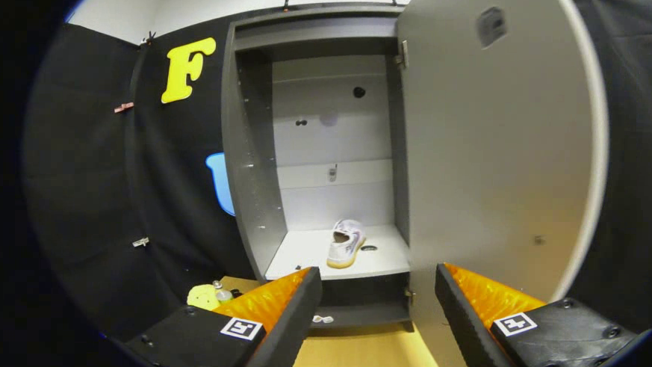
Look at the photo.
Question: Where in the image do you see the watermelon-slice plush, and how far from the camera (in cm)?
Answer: There isn't a watermelon-slice plush in this view.

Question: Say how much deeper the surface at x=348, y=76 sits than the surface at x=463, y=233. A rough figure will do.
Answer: 40 cm

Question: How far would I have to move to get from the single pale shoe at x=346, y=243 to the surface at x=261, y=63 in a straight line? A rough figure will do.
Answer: 57 cm

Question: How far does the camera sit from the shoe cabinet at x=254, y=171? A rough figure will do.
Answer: 55 cm

